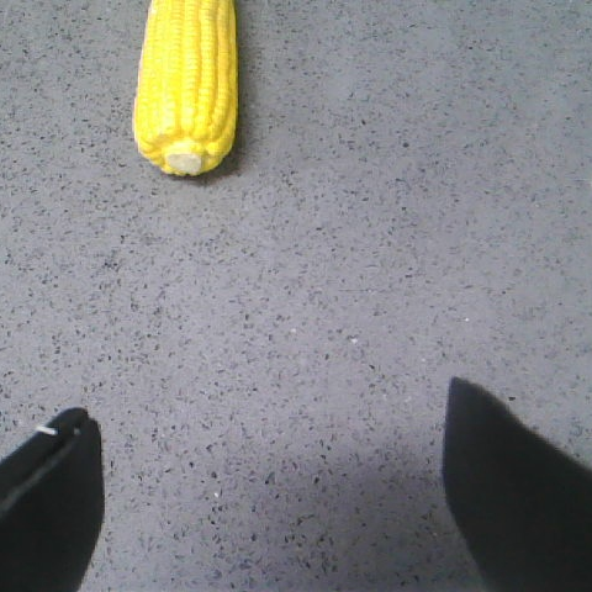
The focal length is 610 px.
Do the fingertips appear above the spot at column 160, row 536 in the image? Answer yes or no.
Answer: Yes.
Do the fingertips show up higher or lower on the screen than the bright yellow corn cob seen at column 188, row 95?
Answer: Lower.
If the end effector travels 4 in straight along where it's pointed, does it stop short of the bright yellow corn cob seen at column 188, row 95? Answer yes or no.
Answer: Yes.
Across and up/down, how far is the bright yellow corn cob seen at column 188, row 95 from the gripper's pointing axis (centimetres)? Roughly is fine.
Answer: left 4 / up 5
